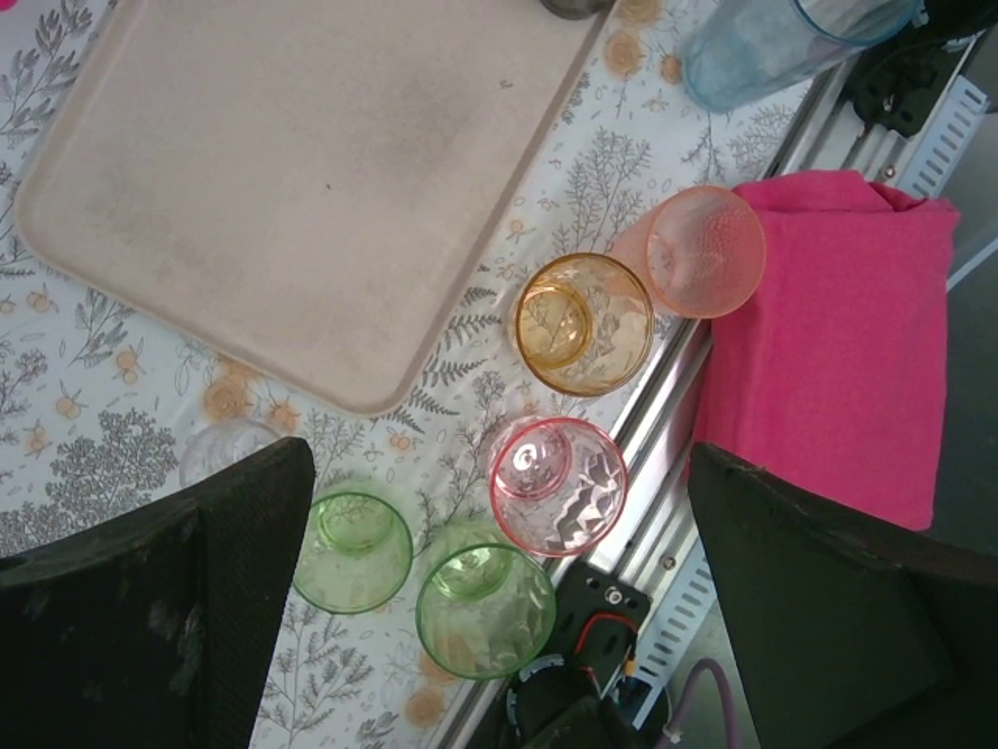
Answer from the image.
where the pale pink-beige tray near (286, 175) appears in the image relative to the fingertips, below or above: above
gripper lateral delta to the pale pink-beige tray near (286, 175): left: 142 millimetres
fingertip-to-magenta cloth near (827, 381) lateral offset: right: 231 millimetres
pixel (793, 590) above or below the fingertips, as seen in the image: below
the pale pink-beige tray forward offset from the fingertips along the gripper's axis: 277 millimetres
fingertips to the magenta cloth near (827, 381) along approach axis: 193 millimetres
